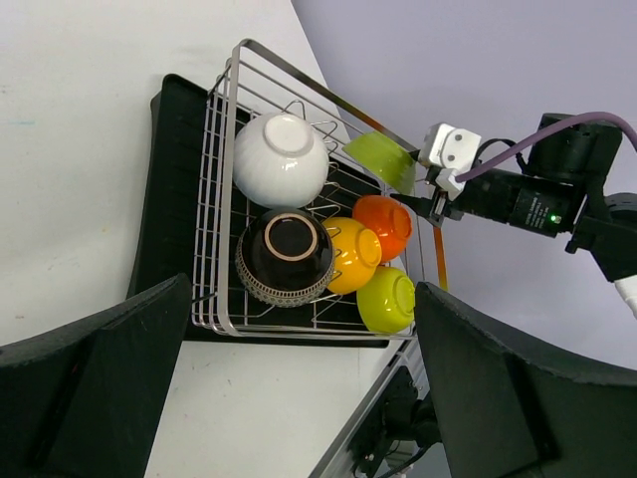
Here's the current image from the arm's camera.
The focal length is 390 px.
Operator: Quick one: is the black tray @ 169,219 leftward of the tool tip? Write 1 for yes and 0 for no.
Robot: 1
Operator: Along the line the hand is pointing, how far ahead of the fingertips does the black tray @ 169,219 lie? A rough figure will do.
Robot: 0.20 metres
